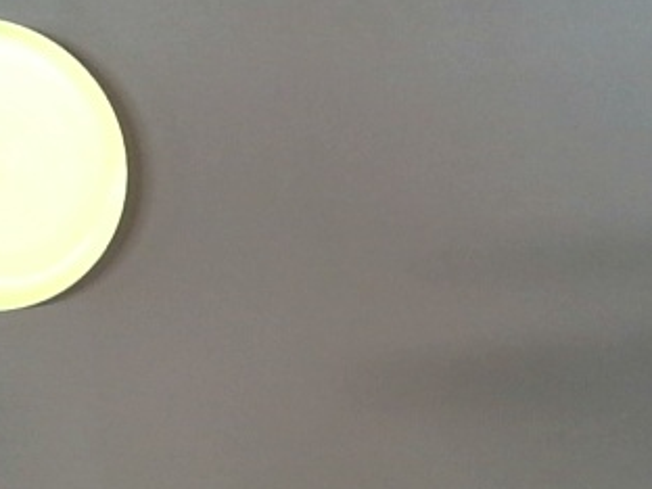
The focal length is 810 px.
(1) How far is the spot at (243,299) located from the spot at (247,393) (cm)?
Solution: 6.7
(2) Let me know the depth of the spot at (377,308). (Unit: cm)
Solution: 54.9
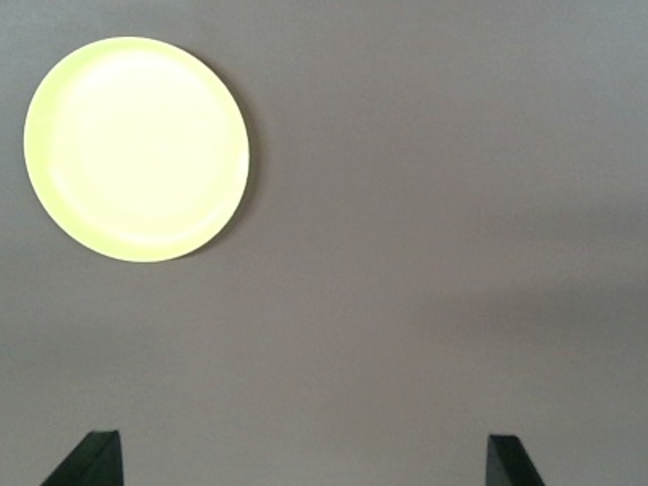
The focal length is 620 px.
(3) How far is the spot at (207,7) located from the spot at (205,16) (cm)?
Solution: 0.8
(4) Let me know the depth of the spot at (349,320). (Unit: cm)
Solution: 55.8
